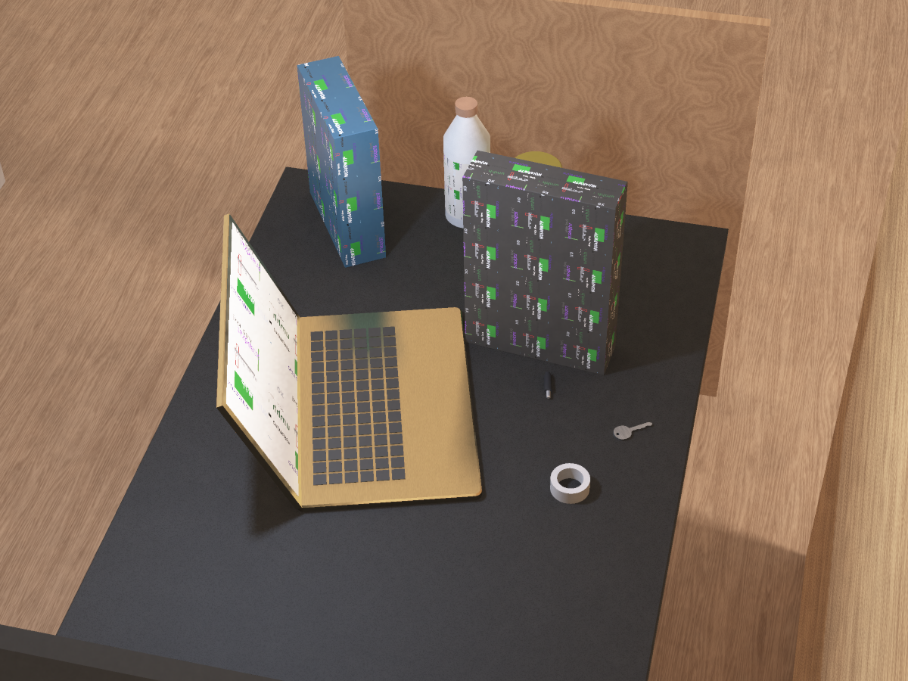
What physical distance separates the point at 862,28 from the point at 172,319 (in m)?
1.818

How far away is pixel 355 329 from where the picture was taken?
2133 mm

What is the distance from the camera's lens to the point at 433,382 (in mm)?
2064

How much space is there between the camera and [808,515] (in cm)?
282.6

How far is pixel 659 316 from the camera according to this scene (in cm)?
215.9

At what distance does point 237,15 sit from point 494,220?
2172 millimetres

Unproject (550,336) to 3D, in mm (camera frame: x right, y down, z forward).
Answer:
(123, -5, 2068)

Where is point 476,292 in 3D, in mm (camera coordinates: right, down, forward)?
(28, -61, 2059)

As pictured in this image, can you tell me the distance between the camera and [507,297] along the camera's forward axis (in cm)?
204.6

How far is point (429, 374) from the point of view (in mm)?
2073

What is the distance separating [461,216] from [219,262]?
1151 millimetres

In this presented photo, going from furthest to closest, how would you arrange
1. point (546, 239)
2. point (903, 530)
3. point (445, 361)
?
point (445, 361), point (546, 239), point (903, 530)

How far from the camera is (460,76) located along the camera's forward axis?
2.648m

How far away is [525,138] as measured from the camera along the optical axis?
2.705m

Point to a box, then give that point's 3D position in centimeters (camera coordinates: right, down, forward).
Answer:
(343, 160), at (-14.5, -23.4, 210.7)

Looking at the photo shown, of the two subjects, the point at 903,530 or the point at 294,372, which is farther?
the point at 294,372

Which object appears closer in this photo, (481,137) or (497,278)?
(497,278)

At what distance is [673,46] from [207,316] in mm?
1158
